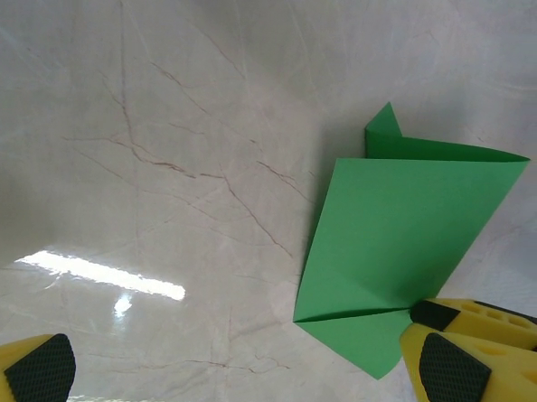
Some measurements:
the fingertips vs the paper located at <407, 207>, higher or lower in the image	Lower
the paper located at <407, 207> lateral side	Right
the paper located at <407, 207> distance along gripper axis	3in
